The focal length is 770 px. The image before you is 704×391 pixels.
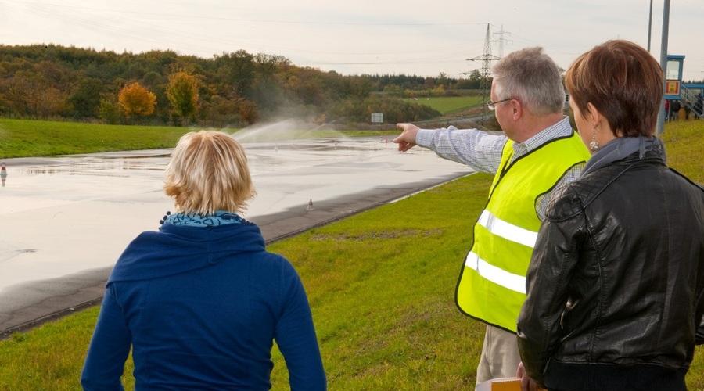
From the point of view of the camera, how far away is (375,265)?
38.9ft

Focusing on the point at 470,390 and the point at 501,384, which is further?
the point at 470,390

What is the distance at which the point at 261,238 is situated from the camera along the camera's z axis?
2688 mm

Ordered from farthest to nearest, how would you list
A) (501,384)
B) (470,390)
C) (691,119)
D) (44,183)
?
(691,119) > (44,183) > (470,390) > (501,384)

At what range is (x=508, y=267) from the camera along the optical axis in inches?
132

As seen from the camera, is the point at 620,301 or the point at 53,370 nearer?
the point at 620,301

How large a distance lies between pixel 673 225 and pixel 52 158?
37393 millimetres

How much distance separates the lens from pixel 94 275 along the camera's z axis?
442 inches

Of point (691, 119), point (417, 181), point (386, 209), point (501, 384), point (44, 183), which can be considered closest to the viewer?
point (501, 384)

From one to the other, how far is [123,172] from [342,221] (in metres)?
14.5

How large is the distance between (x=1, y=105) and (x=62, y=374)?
255ft

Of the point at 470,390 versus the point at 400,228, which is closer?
the point at 470,390

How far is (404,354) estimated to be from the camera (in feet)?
21.9

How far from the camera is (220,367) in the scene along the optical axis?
259 cm

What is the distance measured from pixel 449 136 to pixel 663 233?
203cm

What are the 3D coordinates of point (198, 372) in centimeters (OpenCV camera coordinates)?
(-52, 59, 259)

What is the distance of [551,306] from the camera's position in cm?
246

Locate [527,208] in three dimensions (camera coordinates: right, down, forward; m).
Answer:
(0.74, 0.05, 3.25)

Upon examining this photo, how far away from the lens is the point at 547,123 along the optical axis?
355cm

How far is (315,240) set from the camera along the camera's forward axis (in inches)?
559

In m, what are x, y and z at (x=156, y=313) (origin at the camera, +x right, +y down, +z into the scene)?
(-0.65, 0.40, 2.57)

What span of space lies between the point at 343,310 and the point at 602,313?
22.6 ft

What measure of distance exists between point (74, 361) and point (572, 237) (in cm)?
614
